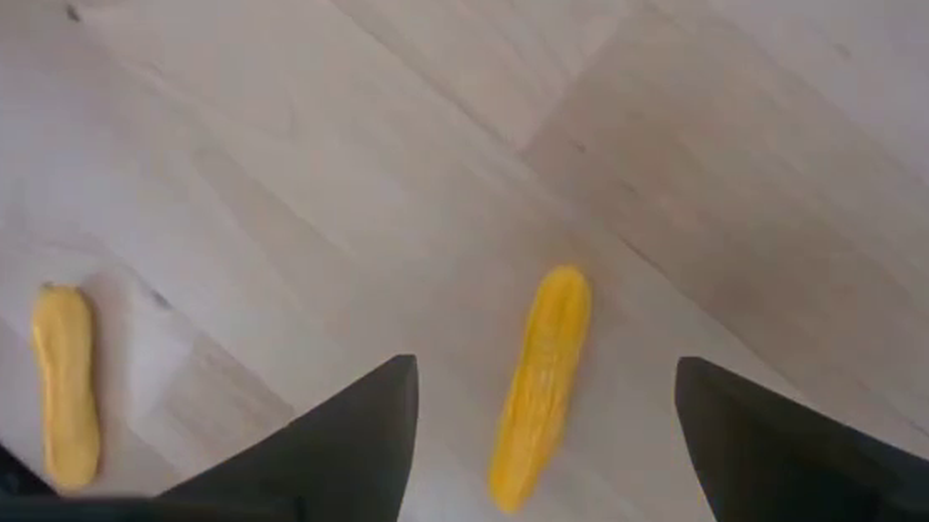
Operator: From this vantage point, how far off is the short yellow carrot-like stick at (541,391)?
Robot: Around 0.116 m
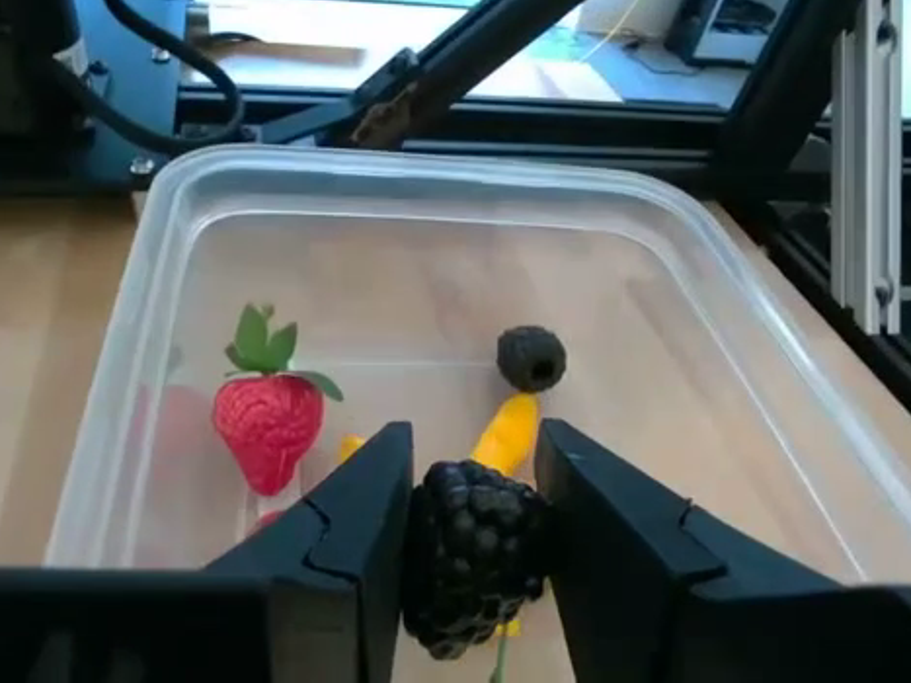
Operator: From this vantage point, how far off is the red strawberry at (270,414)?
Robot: Around 0.169 m
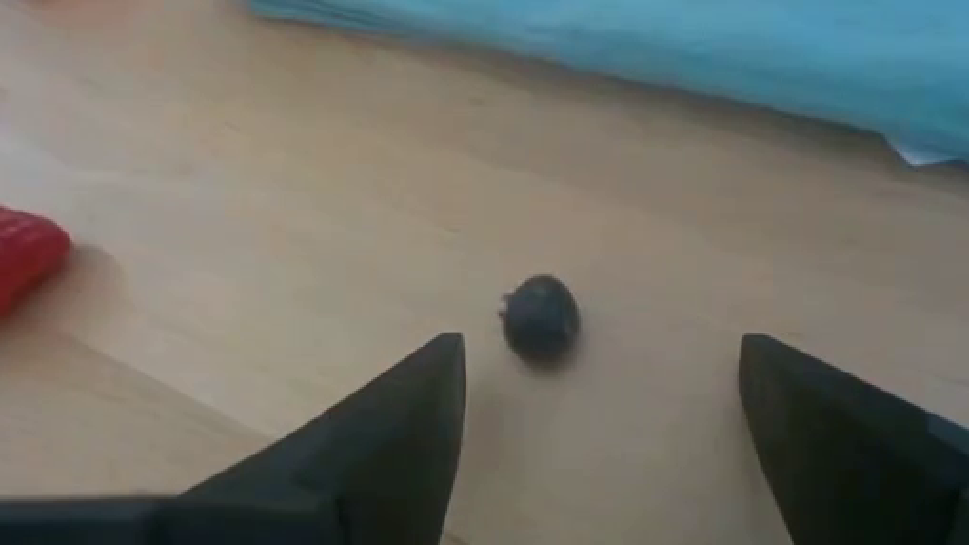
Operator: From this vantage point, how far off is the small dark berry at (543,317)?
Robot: Around 0.116 m
